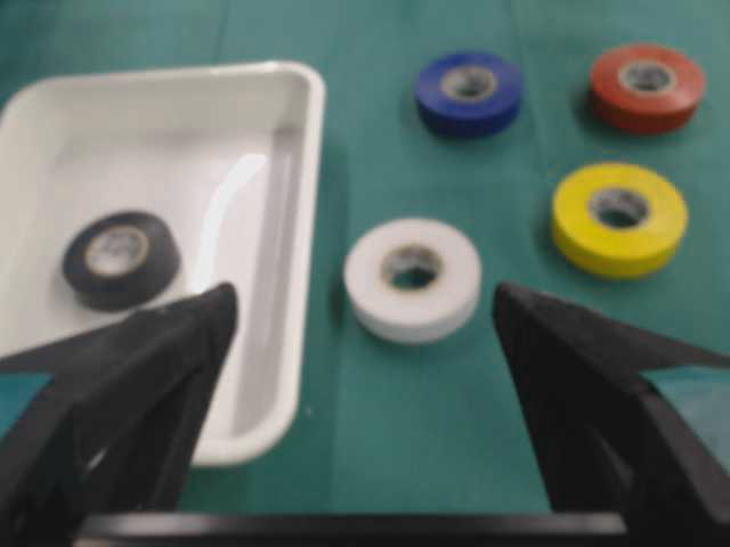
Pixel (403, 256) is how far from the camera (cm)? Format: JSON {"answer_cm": 42.4}
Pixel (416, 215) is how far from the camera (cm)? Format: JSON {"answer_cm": 45.9}
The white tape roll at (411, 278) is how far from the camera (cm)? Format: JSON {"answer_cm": 42.7}
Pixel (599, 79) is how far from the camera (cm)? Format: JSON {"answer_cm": 49.6}
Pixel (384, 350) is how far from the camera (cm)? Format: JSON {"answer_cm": 40.0}
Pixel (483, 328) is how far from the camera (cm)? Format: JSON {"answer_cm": 40.2}
